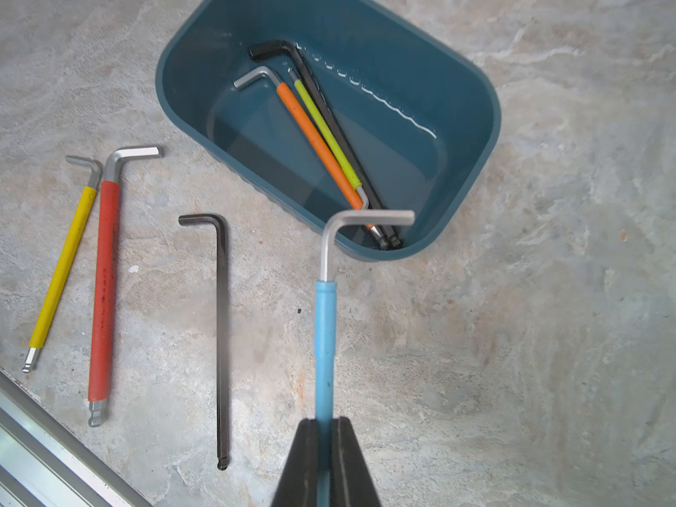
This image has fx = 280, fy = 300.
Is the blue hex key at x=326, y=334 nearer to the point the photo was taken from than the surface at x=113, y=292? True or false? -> true
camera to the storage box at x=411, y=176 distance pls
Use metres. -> 0.275 metres
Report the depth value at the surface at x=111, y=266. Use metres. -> 0.246 metres
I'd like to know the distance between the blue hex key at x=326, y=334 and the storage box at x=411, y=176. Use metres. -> 0.220 metres
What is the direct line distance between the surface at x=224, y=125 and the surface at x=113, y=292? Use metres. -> 0.179 metres
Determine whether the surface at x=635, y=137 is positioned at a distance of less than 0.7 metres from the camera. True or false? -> true
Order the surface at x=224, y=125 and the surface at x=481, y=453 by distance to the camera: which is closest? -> the surface at x=481, y=453
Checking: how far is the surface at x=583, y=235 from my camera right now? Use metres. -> 0.273 metres
